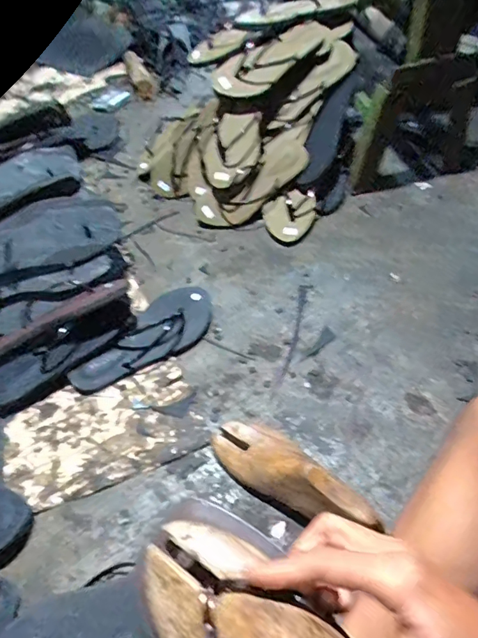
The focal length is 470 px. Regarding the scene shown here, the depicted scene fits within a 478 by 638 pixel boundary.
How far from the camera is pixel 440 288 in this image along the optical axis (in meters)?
0.800

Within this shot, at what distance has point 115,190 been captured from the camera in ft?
3.480

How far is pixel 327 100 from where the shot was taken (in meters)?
0.961

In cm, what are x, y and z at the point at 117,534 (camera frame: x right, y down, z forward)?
(-15.2, 27.0, 58.5)

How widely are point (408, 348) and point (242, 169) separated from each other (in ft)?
1.503

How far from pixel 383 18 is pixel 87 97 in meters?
0.846

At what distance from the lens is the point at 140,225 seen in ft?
3.253

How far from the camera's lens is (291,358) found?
2.424 ft

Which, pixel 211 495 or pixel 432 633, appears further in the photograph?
pixel 211 495

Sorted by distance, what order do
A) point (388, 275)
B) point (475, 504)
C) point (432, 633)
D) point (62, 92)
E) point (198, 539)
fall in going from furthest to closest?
1. point (62, 92)
2. point (388, 275)
3. point (475, 504)
4. point (198, 539)
5. point (432, 633)

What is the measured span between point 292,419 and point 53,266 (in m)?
0.464

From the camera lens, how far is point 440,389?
26.78 inches

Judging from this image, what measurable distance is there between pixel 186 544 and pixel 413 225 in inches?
30.39

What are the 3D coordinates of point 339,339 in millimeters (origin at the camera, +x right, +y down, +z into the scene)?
(162, 33, 749)

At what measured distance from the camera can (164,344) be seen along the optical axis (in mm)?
749

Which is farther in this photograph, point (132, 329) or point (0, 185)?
point (0, 185)

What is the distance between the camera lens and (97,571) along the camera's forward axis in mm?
560

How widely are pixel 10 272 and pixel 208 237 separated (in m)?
0.364

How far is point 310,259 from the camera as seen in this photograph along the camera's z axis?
0.875 m

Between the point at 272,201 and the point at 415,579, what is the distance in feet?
2.504

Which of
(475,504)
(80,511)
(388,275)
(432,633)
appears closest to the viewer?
(432,633)

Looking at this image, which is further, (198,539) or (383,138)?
(383,138)

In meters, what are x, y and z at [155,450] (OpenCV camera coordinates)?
(-0.115, 0.181, 0.642)
